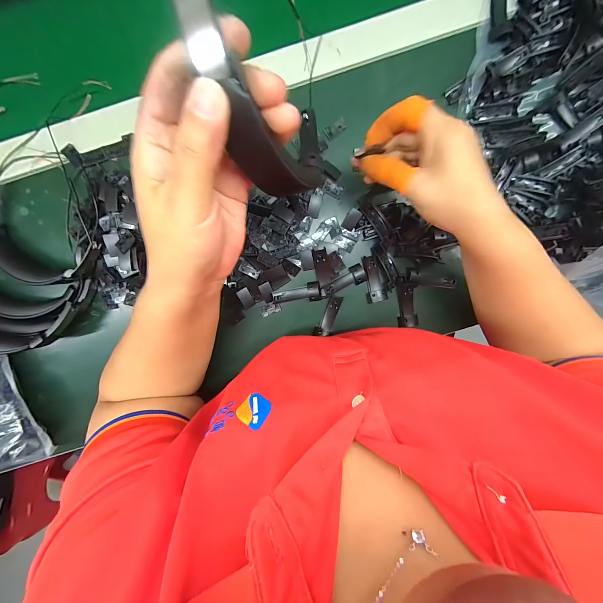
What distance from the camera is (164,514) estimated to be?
0.504 feet

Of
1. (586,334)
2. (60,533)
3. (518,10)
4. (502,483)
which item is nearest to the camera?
(502,483)

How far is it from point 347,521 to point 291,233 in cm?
28.0

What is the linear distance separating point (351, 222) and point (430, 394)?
222 mm

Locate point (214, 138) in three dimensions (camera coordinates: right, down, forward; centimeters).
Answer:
(-4.1, -7.7, 12.8)

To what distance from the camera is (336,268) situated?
34.4 cm

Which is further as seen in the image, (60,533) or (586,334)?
(586,334)

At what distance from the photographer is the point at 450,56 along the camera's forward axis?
314 mm

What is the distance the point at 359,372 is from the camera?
8.77 inches

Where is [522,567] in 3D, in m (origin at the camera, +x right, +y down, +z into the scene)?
(0.100, 0.120, 0.122)

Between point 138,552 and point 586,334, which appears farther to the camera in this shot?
point 586,334

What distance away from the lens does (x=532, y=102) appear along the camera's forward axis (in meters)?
0.325

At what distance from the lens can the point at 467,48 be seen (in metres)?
0.310

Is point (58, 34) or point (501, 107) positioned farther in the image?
point (58, 34)

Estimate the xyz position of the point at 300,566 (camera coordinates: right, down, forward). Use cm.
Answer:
(-0.1, 13.0, 13.2)

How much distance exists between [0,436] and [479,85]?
68.0 centimetres

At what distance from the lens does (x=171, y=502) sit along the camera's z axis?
16.0 cm

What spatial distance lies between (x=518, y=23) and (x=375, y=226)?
0.277 meters

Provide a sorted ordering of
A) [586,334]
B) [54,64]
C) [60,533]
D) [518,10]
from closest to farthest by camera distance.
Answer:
[60,533] < [586,334] < [518,10] < [54,64]

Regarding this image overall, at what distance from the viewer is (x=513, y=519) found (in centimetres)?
12.8

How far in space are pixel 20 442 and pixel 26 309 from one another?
0.161 meters

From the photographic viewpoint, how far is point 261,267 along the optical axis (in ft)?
1.112

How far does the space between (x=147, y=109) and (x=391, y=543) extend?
25.7 centimetres
